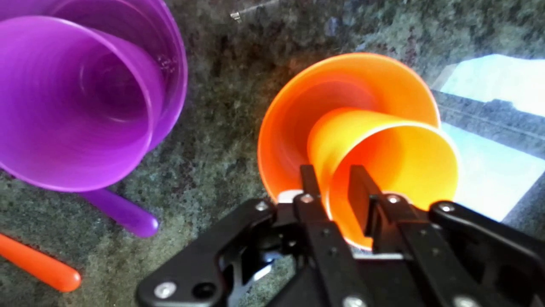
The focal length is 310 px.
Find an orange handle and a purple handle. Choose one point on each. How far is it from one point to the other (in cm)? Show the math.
Orange handle: pixel (38, 263), depth ≈ 24.9 cm
Purple handle: pixel (123, 213), depth ≈ 24.2 cm
Offset across the image ≈ 8.3 cm
Depth offset = 24.9 − 24.2 = 0.7 cm
Distance = √(offset across the image² + depth offset²) = √(8.3² + 0.7²) = 8.3 cm
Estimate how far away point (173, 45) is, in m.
0.21
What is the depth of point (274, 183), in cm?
21.1
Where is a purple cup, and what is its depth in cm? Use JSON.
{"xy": [76, 111], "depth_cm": 19.5}
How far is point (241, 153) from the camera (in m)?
0.24
